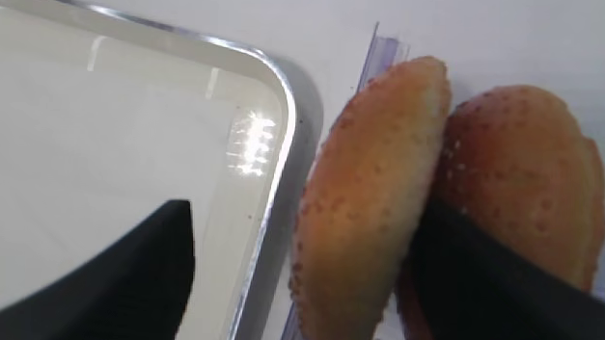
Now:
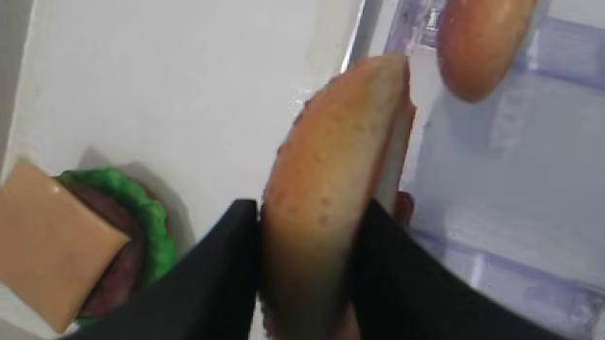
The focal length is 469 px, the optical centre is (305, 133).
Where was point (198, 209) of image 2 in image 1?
out of view
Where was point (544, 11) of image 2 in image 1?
hidden
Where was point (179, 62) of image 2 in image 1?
[22, 228]
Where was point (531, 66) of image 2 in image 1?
hidden
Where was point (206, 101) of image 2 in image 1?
hidden
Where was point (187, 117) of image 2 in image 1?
hidden
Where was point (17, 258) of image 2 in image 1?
out of view
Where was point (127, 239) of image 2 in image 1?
out of view
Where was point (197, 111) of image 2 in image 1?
hidden
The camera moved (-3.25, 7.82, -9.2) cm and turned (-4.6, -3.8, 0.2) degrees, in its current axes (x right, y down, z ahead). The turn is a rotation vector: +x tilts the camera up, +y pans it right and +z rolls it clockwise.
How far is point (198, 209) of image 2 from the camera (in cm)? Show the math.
Same point in image 1: out of view, so can't triangulate
Depth ≈ 34.1 cm
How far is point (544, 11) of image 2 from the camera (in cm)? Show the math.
Same point in image 1: hidden, so can't triangulate
Depth ≈ 28.0 cm
